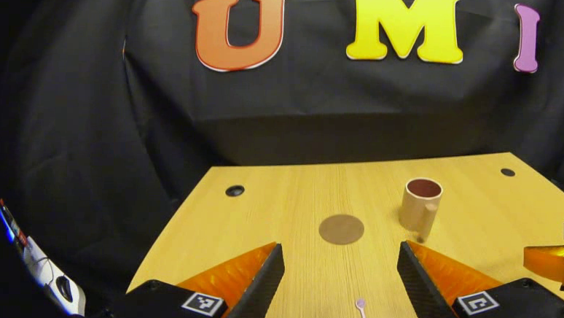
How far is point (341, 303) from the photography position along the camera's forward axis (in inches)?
11.15

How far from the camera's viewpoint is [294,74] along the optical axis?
1.890ft

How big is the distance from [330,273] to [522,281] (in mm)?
336

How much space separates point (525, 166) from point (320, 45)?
81.4 cm

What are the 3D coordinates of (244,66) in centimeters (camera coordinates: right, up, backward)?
(-11.4, 27.3, -57.8)

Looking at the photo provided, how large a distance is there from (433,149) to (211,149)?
27.99 inches

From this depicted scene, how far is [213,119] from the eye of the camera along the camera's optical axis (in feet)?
2.199

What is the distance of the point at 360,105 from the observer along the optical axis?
590mm

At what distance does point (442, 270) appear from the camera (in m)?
0.086

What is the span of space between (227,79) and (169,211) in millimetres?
556

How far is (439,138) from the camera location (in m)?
0.595

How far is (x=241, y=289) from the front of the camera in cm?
9.5

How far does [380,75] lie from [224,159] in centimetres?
54.4

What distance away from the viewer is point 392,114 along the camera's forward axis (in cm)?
58.7

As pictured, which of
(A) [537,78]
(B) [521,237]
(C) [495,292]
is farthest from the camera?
(A) [537,78]

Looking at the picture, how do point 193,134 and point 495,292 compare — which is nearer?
point 495,292

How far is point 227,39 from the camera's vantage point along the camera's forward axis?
21.47 inches

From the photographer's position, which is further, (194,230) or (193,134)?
(193,134)

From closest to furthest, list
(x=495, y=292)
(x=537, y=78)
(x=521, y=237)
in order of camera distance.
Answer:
1. (x=495, y=292)
2. (x=521, y=237)
3. (x=537, y=78)

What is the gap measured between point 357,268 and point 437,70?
23.56 inches

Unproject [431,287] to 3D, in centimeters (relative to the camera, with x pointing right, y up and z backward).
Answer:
(6.2, -6.8, -7.5)

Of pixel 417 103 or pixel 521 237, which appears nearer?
pixel 521 237

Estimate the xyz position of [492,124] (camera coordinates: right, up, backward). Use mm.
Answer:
(672, 130, -523)
